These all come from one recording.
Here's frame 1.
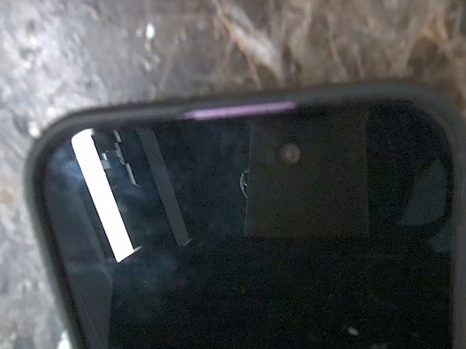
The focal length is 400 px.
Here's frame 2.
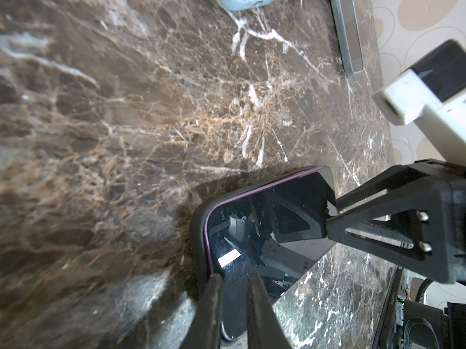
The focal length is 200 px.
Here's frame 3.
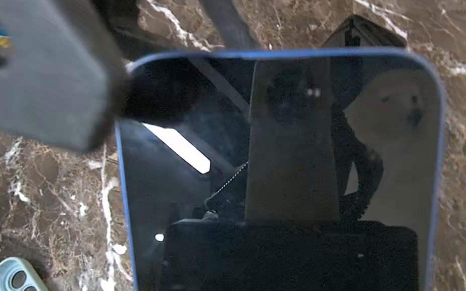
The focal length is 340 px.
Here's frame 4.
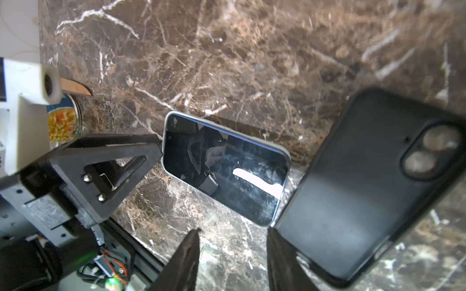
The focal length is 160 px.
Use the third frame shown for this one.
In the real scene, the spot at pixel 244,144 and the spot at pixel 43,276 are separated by 0.285 meters, point to point.
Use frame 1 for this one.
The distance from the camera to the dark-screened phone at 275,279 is 0.079 meters.
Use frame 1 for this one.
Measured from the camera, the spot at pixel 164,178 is 0.080 meters away.
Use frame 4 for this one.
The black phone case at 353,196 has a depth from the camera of 0.130 meters.
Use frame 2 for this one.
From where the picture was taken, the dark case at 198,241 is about 0.096 meters away.
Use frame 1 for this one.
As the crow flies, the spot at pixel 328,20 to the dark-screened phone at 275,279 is 0.046 meters.
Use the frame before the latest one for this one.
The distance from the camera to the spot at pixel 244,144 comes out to 0.081 meters.
